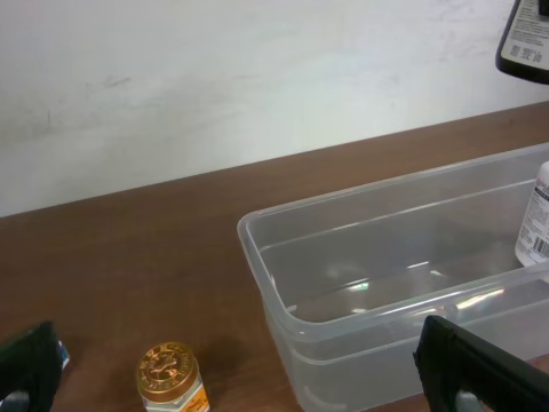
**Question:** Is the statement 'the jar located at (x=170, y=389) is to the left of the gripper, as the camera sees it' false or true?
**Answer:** True.

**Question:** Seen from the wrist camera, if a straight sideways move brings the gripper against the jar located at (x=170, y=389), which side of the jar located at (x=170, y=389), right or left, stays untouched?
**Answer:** Left.

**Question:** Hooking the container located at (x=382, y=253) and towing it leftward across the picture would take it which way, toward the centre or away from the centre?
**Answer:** Toward the centre.

